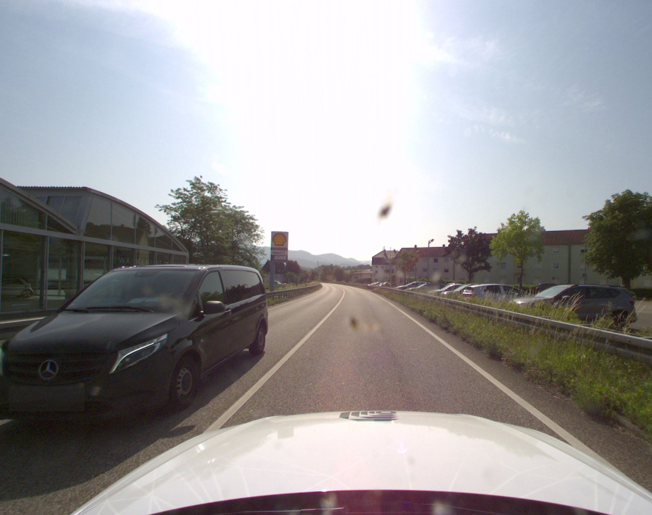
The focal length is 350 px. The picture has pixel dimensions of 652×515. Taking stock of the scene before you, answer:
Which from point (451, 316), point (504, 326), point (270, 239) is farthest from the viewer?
point (270, 239)

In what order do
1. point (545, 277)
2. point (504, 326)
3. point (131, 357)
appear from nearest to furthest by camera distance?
point (131, 357), point (504, 326), point (545, 277)

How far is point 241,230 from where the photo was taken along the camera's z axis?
2721 inches

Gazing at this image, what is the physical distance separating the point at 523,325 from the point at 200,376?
20.2 ft

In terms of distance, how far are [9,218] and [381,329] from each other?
1736 cm

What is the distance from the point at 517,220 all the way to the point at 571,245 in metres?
22.1

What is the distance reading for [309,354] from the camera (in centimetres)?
727

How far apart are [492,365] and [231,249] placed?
63.5 metres

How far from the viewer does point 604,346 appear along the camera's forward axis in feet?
14.0

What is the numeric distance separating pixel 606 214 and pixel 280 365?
4868 cm

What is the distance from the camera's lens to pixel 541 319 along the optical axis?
6.11 meters

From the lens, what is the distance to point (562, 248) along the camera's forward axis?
182ft

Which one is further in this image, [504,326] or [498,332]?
[504,326]

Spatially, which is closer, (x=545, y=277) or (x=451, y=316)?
(x=451, y=316)

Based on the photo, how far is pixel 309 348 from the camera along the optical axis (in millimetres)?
7894

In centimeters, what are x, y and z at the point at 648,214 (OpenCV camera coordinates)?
(3631, -484, 3581)

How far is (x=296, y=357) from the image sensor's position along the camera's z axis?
7.13 metres

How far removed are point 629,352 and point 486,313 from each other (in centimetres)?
403

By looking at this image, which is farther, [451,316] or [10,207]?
[10,207]

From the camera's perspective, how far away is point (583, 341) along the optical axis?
454cm

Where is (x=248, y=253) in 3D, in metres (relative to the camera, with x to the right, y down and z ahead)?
(-15.29, -0.60, 72.50)

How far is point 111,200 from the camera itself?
22606mm

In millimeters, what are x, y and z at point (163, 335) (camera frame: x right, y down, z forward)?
(-2143, 1046, 4848)
